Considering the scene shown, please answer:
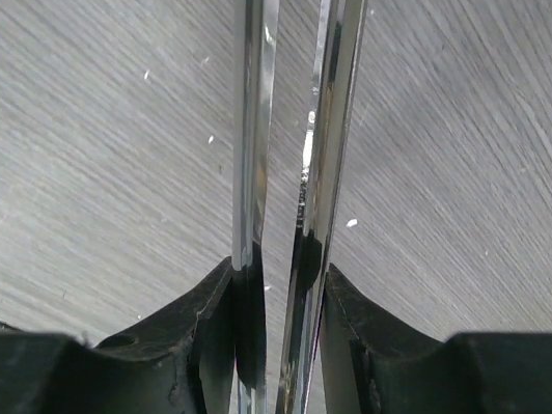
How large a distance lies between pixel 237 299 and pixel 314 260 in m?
0.024

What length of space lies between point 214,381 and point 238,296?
0.026 m

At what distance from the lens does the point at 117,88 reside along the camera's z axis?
6.16 inches

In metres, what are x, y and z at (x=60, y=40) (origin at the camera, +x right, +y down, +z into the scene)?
(-0.076, -0.058, 0.145)

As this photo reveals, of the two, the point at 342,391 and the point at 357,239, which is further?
the point at 357,239

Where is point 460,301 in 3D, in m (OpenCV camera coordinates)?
(0.113, 0.058, 0.244)

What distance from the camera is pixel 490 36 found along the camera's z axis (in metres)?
0.151

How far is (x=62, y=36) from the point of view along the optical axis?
0.475ft

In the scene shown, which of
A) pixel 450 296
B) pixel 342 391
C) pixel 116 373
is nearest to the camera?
pixel 116 373

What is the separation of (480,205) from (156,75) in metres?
0.161

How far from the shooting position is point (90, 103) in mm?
159

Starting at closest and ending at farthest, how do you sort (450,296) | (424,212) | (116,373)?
(116,373) → (424,212) → (450,296)

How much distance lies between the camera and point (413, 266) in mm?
223

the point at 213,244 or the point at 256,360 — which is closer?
the point at 256,360

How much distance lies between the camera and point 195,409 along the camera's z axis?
0.239ft

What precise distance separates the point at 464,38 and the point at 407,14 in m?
0.025

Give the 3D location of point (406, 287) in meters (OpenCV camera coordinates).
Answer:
(0.076, 0.047, 0.233)

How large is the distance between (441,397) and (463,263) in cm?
20.7

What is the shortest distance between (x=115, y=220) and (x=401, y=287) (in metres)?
0.159

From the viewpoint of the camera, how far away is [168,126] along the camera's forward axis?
167 mm

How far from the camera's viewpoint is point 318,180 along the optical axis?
115 mm

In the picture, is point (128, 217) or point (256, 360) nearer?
point (256, 360)

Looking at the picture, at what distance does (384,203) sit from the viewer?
19.6 centimetres
